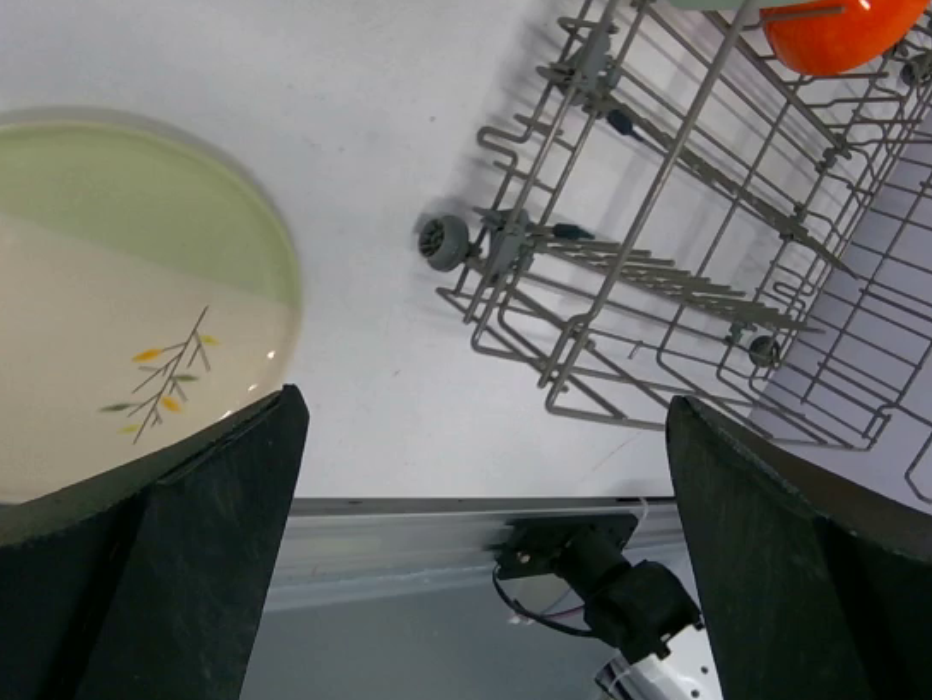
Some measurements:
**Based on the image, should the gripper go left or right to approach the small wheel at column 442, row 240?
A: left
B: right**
A

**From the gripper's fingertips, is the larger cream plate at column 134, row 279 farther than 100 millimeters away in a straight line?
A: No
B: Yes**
B

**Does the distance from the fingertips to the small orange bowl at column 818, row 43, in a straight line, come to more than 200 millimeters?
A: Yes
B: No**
A

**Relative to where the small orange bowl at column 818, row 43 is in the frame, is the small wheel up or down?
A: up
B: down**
B

